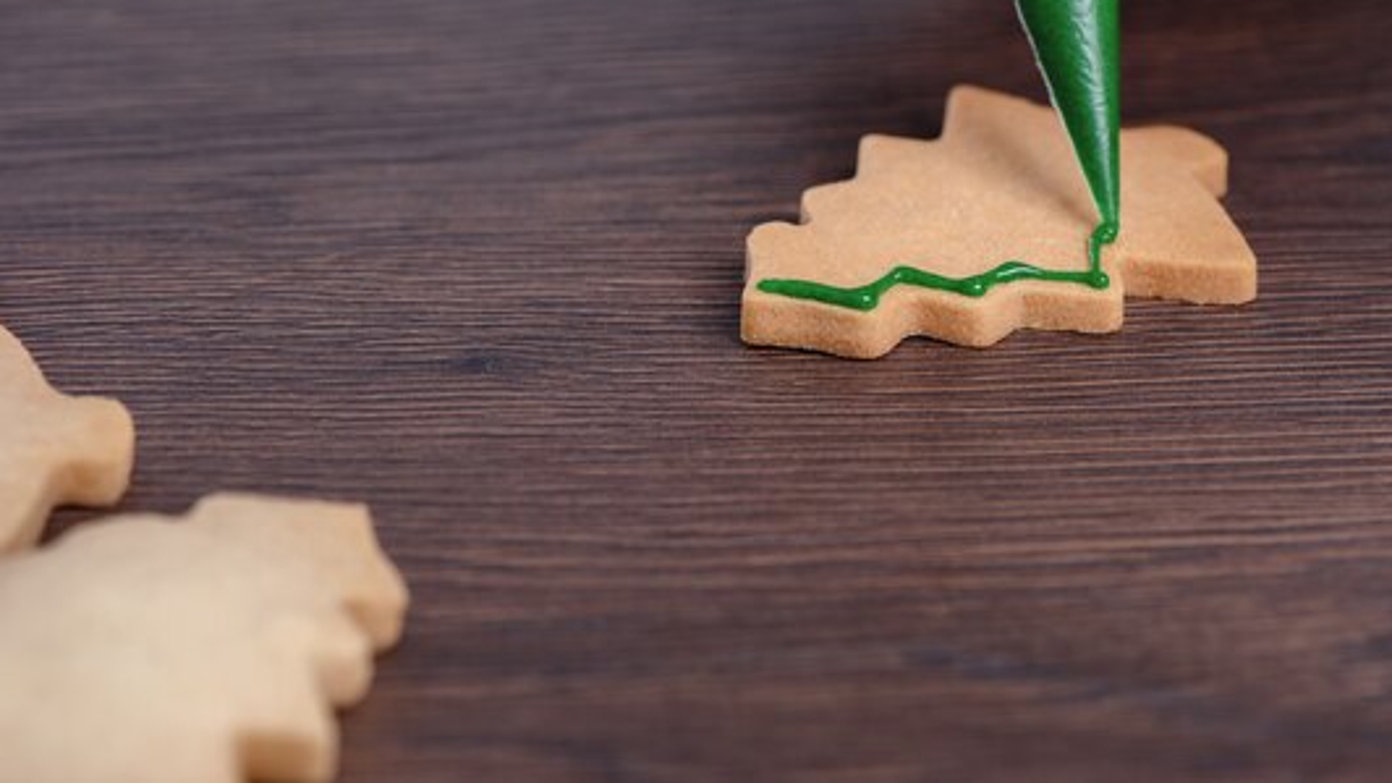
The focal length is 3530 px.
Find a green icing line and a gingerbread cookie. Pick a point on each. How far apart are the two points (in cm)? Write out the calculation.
Green icing line: at (943, 281), depth ≈ 57.0 cm
Gingerbread cookie: at (992, 239), depth ≈ 58.2 cm
Difference across the image ≈ 1.1 cm
Depth difference = 58.2 − 57.0 = 1.2 cm
Total distance = √(difference across the image² + depth difference²) = √(1.1² + 1.2²) = 1.6 cm
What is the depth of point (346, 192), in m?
0.611
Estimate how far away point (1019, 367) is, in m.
0.565
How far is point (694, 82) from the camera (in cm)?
65.2
